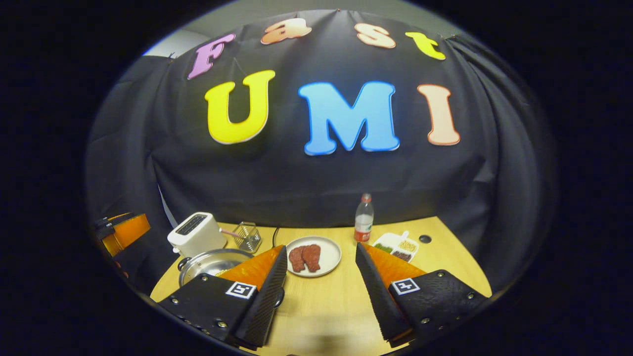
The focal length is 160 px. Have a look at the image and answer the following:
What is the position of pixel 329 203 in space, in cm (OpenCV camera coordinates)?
(4.7, 9.8, 62.6)

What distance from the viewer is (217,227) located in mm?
478

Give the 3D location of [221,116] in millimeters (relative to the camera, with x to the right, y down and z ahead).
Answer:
(-372, -284, 482)

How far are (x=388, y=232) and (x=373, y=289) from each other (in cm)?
57.7

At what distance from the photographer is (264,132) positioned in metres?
0.53

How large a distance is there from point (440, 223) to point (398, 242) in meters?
0.27

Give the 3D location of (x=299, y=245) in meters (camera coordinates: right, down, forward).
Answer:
(-0.065, 0.271, 0.543)

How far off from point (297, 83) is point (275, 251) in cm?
57.8

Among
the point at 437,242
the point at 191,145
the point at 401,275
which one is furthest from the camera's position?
the point at 191,145

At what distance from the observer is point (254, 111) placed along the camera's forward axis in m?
0.49

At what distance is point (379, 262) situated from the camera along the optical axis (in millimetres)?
98

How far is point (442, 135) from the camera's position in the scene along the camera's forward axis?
464mm

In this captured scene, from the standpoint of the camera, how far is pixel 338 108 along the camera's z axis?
488 millimetres

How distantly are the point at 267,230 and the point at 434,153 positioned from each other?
807 mm

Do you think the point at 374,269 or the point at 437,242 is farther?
the point at 437,242

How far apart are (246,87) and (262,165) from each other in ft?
1.19

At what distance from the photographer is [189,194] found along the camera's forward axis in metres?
0.59

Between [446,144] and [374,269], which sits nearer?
[374,269]

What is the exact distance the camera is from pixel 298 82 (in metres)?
0.46

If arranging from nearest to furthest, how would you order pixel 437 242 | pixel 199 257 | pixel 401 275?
pixel 401 275, pixel 199 257, pixel 437 242

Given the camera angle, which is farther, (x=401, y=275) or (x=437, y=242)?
(x=437, y=242)

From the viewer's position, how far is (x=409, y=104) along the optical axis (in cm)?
45.4

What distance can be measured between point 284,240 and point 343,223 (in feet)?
0.87
